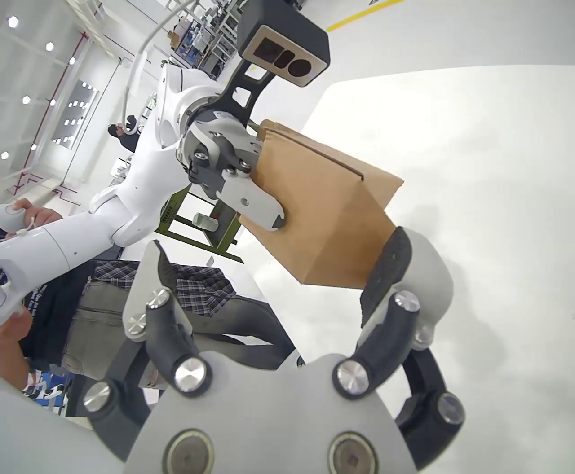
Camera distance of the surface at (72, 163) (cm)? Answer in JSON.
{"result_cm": 460.8}
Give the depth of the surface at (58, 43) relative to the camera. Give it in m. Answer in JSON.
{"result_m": 4.088}
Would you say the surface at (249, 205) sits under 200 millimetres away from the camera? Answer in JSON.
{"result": true}
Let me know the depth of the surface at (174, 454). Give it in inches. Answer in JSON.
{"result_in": 1.8}
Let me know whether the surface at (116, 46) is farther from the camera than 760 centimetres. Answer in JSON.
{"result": false}
